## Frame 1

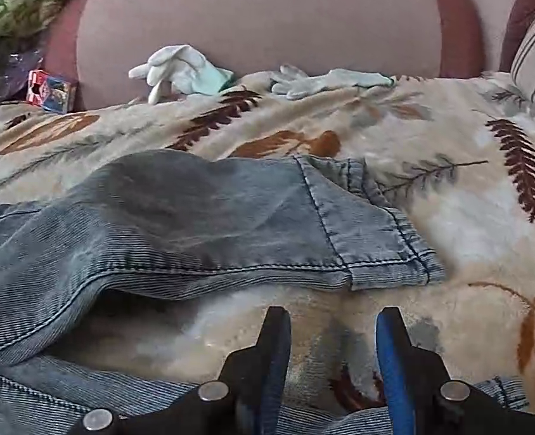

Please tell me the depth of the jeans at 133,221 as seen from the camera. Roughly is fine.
22 cm

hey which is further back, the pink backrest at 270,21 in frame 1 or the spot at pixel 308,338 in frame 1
the pink backrest at 270,21 in frame 1

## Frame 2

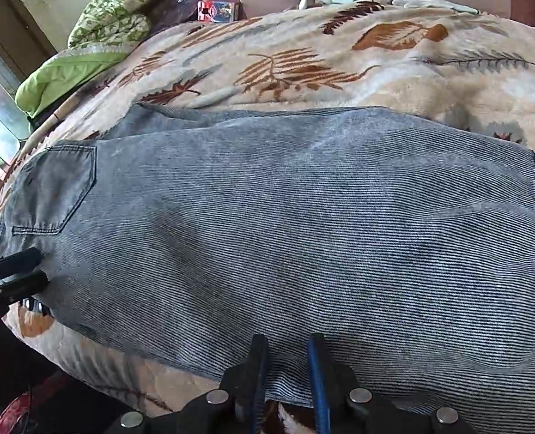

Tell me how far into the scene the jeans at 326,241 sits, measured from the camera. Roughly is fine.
14 cm

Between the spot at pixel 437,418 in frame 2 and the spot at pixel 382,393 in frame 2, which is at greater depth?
the spot at pixel 382,393 in frame 2

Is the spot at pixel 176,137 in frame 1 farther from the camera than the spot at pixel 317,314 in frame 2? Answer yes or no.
yes

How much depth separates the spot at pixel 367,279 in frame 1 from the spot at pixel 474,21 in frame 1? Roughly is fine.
37 cm

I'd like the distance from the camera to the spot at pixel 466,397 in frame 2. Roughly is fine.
8 cm

